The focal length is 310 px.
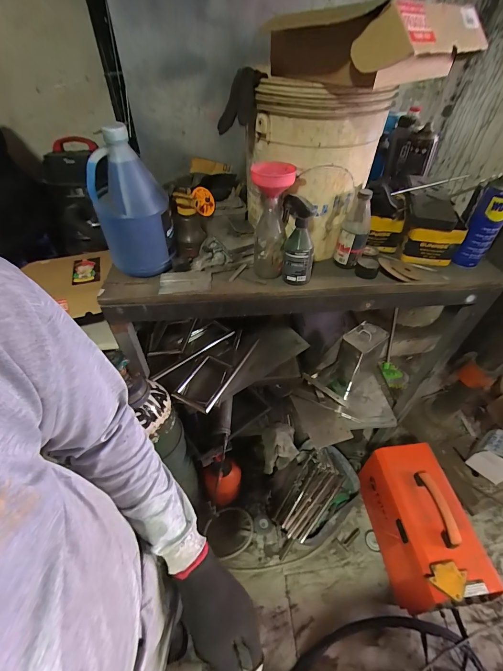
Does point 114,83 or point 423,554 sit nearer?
point 114,83

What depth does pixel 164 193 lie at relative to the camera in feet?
2.099

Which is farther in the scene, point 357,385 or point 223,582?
point 357,385

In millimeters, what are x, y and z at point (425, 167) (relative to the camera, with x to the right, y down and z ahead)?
(480, -464, 849)

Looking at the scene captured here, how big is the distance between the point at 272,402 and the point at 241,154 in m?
0.834

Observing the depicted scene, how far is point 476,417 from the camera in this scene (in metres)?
1.687

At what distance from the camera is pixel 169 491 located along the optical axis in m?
0.419

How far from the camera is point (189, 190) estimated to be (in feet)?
2.154

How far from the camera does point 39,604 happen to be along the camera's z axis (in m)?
0.234

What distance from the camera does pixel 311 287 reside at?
681 millimetres

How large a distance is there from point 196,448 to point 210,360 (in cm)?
31.7

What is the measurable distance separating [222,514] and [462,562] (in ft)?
2.735

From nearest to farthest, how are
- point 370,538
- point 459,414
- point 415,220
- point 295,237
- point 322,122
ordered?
point 322,122
point 295,237
point 415,220
point 370,538
point 459,414

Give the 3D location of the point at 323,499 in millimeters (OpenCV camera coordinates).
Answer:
(277, 628, 1174)

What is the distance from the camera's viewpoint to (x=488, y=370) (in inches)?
47.57

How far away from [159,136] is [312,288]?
0.564 m

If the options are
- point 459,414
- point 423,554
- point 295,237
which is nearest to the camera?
point 295,237

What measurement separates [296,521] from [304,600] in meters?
0.293

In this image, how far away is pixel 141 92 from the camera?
0.716 m

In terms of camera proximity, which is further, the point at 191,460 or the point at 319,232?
the point at 191,460

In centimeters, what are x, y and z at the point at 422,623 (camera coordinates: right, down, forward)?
(55.2, 92.7, 98.9)

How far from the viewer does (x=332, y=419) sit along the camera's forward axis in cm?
115.3

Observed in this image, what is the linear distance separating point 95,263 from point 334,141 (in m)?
0.796
